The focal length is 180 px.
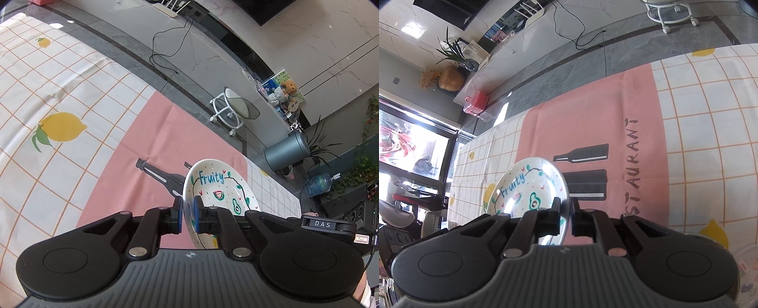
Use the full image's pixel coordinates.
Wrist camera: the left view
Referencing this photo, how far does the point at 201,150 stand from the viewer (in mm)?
352

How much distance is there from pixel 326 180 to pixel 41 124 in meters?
2.656

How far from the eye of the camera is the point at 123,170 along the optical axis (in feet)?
0.747

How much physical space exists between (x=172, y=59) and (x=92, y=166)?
120.8cm

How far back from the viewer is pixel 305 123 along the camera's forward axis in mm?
1556

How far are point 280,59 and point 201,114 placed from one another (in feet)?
2.863

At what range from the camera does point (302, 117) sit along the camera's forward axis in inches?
59.46

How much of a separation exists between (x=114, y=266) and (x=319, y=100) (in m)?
1.900

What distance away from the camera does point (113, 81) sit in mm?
278

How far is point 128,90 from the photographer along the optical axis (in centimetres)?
29.2

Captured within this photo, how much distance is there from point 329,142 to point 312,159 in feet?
1.134

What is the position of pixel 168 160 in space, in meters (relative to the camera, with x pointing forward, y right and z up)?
(0.285, -0.035, -0.003)

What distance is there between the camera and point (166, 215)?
10.4cm

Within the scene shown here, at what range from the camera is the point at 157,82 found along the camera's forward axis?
39.33 inches

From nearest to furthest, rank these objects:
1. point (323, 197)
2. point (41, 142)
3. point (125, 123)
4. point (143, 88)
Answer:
point (41, 142), point (125, 123), point (143, 88), point (323, 197)

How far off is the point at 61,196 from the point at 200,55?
4.062 feet

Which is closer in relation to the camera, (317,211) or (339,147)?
(339,147)

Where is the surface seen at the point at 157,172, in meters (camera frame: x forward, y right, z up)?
(0.261, -0.048, -0.022)

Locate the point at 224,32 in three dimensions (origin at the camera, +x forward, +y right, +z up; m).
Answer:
(1.132, 0.276, 1.003)

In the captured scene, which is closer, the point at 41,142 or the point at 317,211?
the point at 41,142

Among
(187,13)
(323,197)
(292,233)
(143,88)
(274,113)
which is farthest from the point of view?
(323,197)

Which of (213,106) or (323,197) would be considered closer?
(213,106)

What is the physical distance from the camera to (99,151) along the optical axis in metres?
0.216
